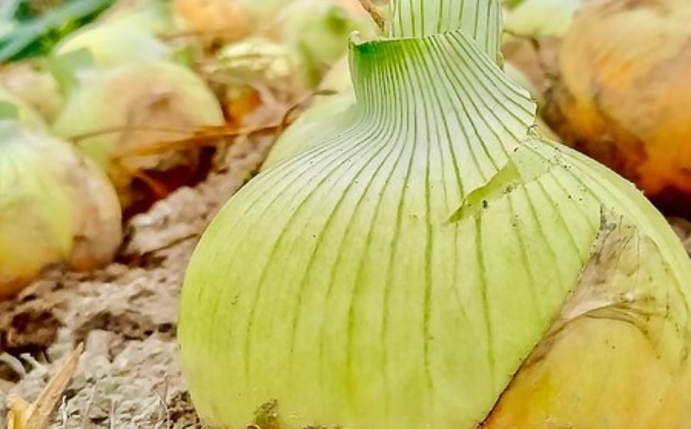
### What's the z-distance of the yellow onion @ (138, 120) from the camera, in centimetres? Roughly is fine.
79 centimetres.

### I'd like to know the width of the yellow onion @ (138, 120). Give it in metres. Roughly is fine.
0.07 metres.

